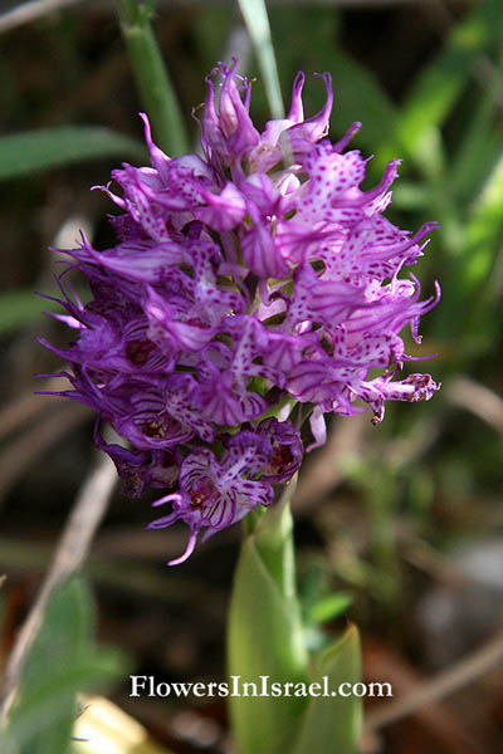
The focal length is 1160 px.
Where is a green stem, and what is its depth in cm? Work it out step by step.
Location: (265, 635)
Opposite edges: (263, 753), (291, 484)
Span in the image = √((291 − 263)² + (753 − 484)²) = 270 px
Real span ≈ 2.8 cm
Distance from the camera = focal length × real span / span in the image = 1160 × 2.8 / 270 = 12.0 cm
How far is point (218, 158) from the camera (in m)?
0.108
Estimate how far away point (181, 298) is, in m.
0.104
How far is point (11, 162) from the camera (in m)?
0.139
